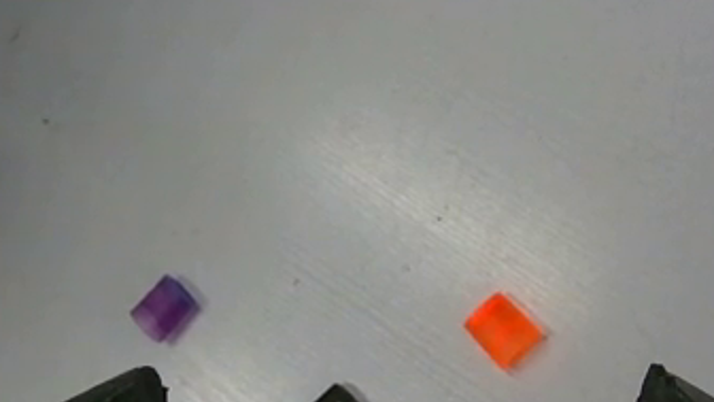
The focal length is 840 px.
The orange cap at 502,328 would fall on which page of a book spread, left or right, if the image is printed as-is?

right

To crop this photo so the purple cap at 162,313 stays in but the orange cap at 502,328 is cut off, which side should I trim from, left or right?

right

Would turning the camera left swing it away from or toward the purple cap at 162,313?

toward

